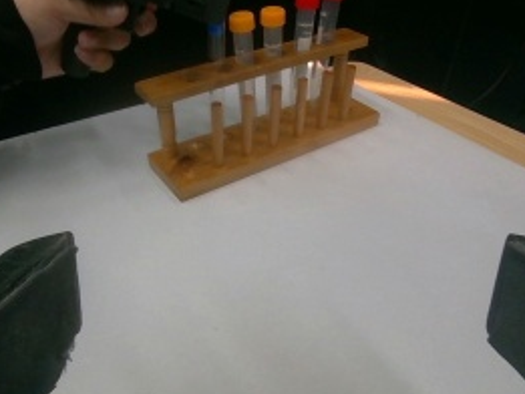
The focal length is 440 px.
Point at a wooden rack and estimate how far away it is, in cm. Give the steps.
Pixel: (202, 161)
Edge pixels: (249, 64), (275, 163)
Apparent size = √((275 − 249)² + (163 − 64)²) = 102 px
Actual size ≈ 9.2 cm
Distance from the camera = focal length × actual size ÷ apparent size = 440 × 9.2 ÷ 102 = 39.7 cm
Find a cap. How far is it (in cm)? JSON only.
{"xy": [272, 15], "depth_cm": 37.3}
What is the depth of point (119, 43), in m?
0.362
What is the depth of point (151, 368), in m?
0.260
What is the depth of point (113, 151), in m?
0.445
